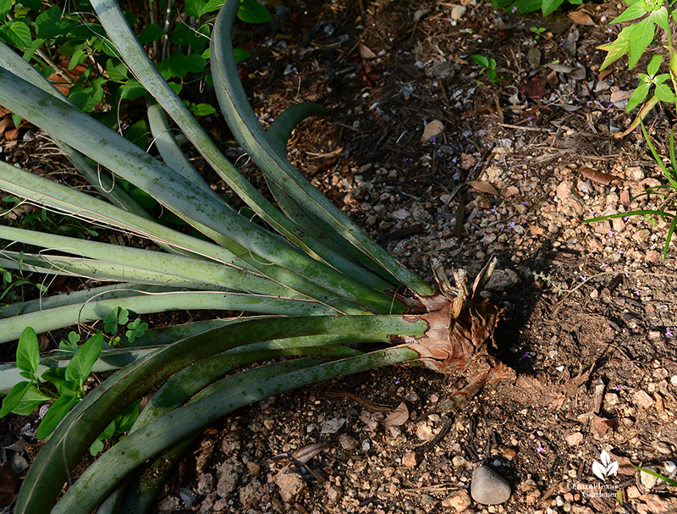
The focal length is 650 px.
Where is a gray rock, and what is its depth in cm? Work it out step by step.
Pixel: (489, 487)
Opposite edges: (472, 473), (507, 500)
Apparent size = √((507 − 472)² + (500 − 473)²) = 44 px
True size ≈ 5.0 cm
Distance from the camera = focal length × true size / apparent size = 650 × 5.0 / 44 = 73.9 cm
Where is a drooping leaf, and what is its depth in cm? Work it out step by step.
Pixel: (85, 359)
Opposite edges: (71, 380), (101, 333)
Apparent size = √((101 − 71)² + (380 − 333)²) = 56 px
True size ≈ 6.4 cm
Distance from the camera = focal length × true size / apparent size = 650 × 6.4 / 56 = 74.3 cm
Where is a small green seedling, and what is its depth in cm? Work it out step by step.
Pixel: (120, 323)
Opposite edges: (103, 319), (145, 331)
Apparent size = √((145 − 103)² + (331 − 319)²) = 44 px
True size ≈ 5.6 cm
Distance from the camera = focal length × true size / apparent size = 650 × 5.6 / 44 = 82.7 cm
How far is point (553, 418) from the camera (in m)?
0.797
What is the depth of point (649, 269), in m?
0.881
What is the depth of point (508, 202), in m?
1.017
